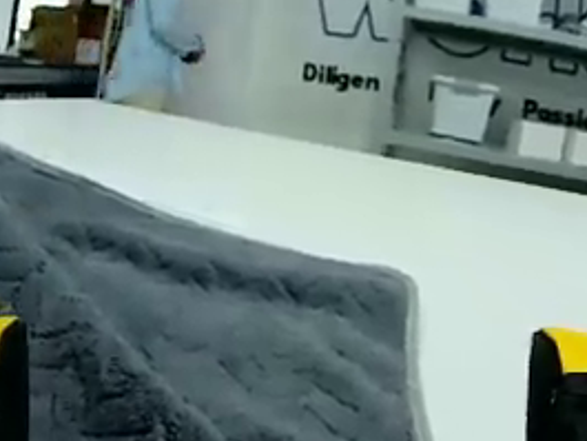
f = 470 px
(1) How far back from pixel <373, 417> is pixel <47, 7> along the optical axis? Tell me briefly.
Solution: Around 278.4cm, I think.
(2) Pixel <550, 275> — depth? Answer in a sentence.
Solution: It's 38.4cm away.
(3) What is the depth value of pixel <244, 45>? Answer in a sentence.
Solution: Pixel <244, 45> sits about 257.4cm away.
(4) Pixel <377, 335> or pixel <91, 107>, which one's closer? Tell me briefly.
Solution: Pixel <377, 335>, by the look of it.
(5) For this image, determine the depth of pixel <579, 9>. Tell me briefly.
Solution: 208.4cm, roughly.
